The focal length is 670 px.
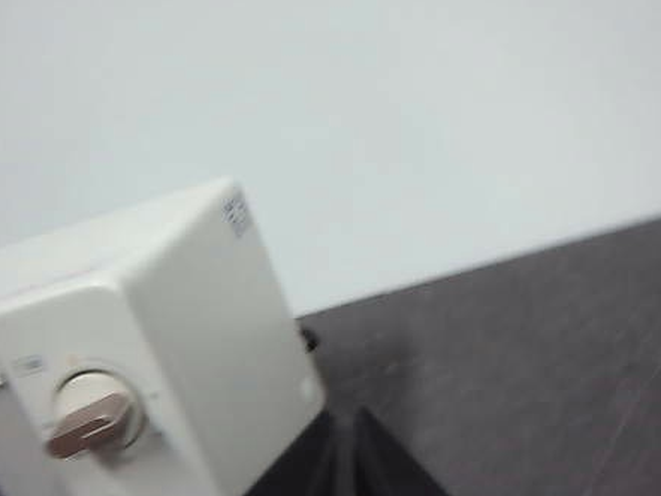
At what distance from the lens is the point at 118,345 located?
266 millimetres

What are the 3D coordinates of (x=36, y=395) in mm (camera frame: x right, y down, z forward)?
(-120, 60, 277)

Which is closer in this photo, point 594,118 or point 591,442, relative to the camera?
point 591,442

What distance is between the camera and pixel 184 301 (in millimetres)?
309

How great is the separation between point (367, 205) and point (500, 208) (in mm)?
142

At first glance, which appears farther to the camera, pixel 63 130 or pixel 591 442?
pixel 63 130

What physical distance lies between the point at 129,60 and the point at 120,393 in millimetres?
516

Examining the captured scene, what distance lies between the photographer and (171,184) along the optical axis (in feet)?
2.42

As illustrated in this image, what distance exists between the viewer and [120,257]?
0.29m

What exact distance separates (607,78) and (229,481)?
1.876 feet

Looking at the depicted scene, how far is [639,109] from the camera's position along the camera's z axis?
686mm

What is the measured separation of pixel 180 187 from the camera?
2.420 feet

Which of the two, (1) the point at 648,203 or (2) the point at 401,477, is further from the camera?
(1) the point at 648,203

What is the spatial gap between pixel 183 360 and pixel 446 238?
19.23 inches

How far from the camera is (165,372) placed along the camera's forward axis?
27.1cm

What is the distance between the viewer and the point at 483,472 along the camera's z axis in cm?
40.1

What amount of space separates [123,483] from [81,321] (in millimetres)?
74

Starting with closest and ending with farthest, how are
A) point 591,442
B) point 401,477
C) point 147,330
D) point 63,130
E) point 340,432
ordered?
1. point 401,477
2. point 147,330
3. point 591,442
4. point 340,432
5. point 63,130

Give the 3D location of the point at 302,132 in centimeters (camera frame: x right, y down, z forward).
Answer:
(-2.9, -12.2, 71.3)

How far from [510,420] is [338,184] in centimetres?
35.4

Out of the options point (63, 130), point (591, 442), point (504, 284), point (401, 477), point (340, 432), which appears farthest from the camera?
point (63, 130)

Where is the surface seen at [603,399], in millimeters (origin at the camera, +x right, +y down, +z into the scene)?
(176, 98, 431)

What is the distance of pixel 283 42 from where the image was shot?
2.261ft
